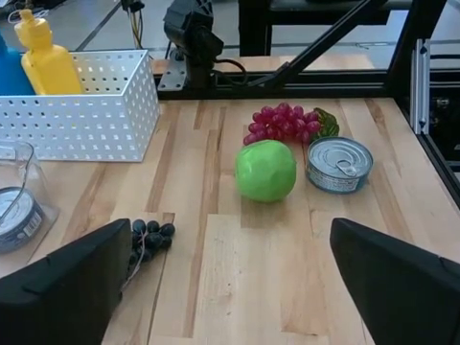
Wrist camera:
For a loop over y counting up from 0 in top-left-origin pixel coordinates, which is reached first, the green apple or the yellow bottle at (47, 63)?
The yellow bottle.
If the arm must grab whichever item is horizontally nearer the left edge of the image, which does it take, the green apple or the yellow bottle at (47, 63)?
The yellow bottle.
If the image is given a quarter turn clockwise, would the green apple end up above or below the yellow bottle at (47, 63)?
Below.
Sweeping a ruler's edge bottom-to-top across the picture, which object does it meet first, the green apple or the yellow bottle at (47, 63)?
The green apple.
